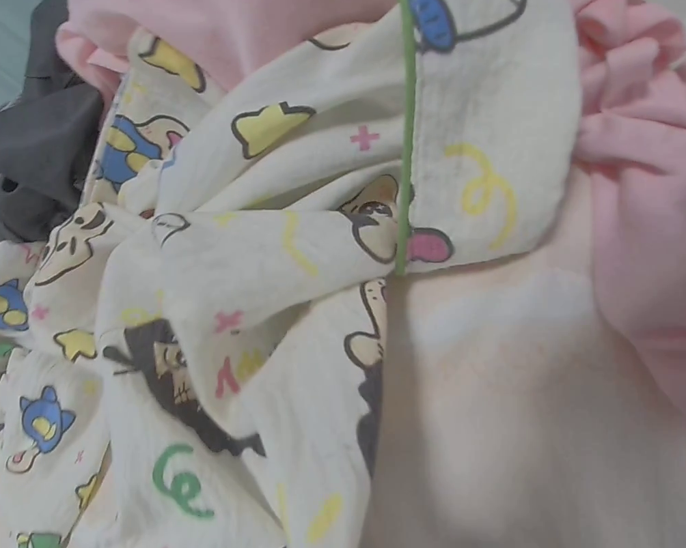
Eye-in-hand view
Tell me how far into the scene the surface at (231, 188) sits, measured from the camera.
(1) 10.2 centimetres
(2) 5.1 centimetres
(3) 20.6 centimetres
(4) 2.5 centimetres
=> 1
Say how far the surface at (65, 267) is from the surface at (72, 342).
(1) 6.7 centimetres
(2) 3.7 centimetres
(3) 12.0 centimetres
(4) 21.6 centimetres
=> 2
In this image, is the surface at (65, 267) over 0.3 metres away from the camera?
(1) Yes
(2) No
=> 2
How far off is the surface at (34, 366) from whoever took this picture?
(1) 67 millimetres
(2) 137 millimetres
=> 2
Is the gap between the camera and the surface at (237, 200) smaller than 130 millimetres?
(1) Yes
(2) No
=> 1
